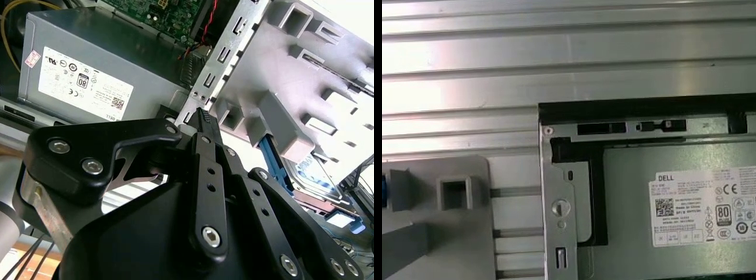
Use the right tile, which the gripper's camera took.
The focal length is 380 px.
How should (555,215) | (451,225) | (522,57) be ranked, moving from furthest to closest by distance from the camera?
1. (522,57)
2. (451,225)
3. (555,215)

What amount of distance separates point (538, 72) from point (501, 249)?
178 mm

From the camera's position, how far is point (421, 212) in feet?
1.15

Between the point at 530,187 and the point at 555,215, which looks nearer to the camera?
the point at 555,215

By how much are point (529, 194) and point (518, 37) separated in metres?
0.16

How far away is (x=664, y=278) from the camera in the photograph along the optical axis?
21.3cm

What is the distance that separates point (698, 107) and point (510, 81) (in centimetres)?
21.4

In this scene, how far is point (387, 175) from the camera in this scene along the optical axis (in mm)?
316

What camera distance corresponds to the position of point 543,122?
205mm

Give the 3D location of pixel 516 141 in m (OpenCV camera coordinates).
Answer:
(-0.052, 0.002, 0.372)

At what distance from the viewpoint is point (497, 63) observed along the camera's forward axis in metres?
0.38

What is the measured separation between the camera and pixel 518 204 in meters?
0.36

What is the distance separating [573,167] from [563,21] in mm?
226

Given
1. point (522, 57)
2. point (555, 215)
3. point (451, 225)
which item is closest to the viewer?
point (555, 215)

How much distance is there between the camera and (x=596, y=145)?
0.21 metres

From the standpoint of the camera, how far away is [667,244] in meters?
0.21

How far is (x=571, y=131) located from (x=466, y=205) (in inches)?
7.19

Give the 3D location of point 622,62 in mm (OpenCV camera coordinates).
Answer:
(52, -76, 387)

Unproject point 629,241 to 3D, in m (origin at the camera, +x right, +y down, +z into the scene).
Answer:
(0.034, 0.057, 0.213)

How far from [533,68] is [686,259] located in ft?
0.78

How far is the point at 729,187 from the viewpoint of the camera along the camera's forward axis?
22.1 cm

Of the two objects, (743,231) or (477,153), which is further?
(477,153)

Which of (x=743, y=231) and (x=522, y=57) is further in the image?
(x=522, y=57)
